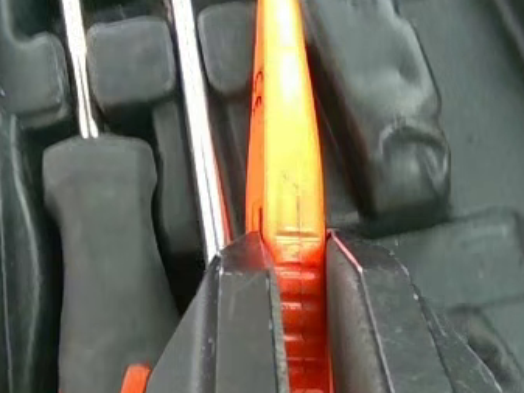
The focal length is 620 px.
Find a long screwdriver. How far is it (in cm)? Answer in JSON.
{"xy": [118, 313], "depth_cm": 10.6}
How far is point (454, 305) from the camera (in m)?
0.122
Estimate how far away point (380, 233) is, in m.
0.126
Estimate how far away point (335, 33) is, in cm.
12.7
